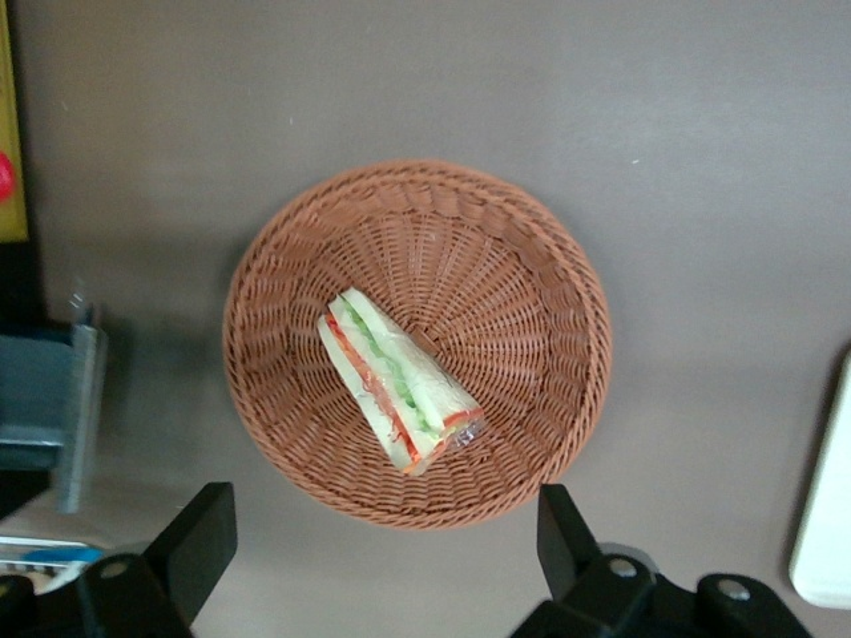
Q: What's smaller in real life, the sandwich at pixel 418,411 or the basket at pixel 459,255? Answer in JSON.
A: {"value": "sandwich"}
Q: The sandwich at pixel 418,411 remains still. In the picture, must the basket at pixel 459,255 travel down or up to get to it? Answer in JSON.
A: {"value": "down"}
